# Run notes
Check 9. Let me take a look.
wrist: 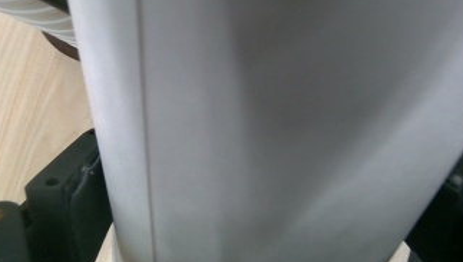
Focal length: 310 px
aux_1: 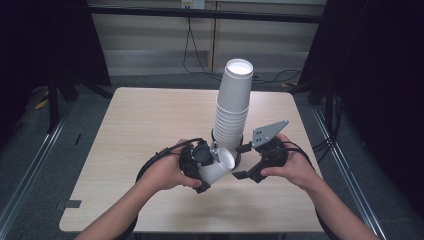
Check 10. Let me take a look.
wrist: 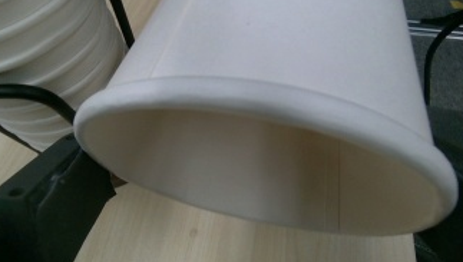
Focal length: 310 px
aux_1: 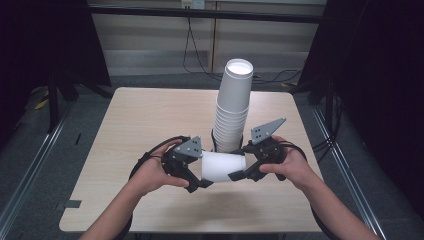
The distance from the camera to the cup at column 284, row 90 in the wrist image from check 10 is 45 millimetres.
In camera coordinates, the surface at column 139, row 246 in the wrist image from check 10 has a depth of 219 millimetres.
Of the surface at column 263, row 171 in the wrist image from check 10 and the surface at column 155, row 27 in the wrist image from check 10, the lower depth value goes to the surface at column 155, row 27 in the wrist image from check 10.
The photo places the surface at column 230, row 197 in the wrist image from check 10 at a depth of 110 millimetres.
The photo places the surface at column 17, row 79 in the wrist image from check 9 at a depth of 220 millimetres.
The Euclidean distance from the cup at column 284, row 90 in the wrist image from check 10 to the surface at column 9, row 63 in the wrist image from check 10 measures 124 millimetres.
